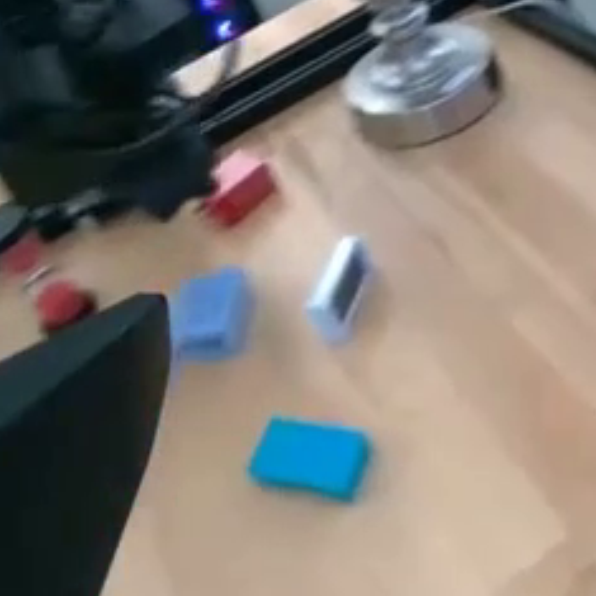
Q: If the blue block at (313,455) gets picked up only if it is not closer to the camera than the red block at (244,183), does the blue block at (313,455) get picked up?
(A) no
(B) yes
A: A
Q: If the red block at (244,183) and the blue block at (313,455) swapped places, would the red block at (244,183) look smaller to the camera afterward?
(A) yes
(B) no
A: B
